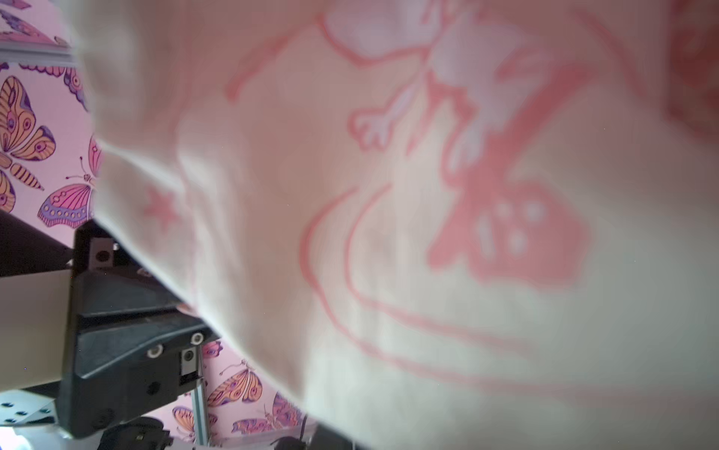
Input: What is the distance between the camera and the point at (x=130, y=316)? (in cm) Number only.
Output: 11.1
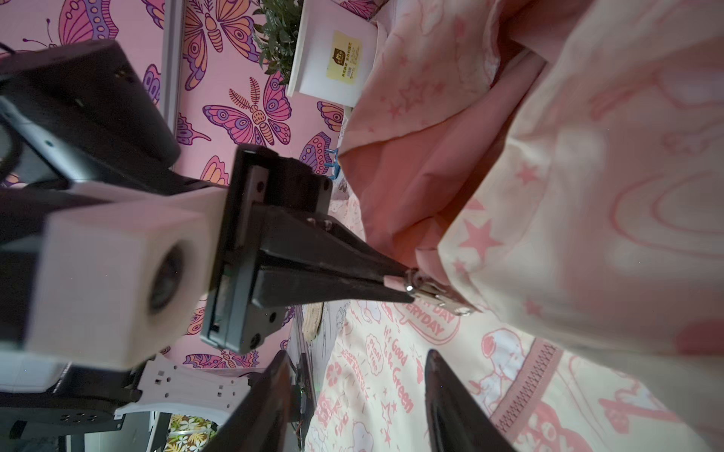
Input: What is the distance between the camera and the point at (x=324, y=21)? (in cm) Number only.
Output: 39.5
